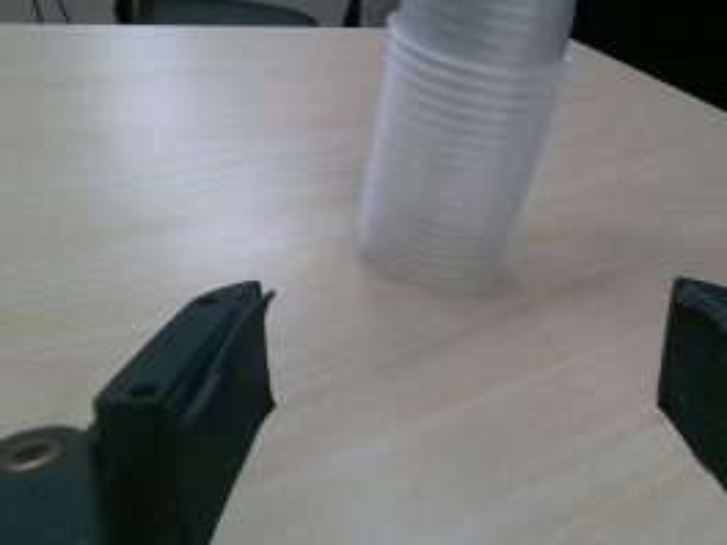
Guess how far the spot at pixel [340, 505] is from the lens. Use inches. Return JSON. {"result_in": 6.6}
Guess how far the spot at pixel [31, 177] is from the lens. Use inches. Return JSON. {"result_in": 11.0}
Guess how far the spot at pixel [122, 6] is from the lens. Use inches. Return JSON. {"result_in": 42.6}
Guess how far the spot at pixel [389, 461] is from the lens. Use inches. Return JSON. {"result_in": 7.2}
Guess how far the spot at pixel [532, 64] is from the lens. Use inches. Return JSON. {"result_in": 8.0}
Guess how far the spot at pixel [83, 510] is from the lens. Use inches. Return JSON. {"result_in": 2.3}
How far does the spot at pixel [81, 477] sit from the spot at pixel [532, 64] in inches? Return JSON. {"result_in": 7.5}
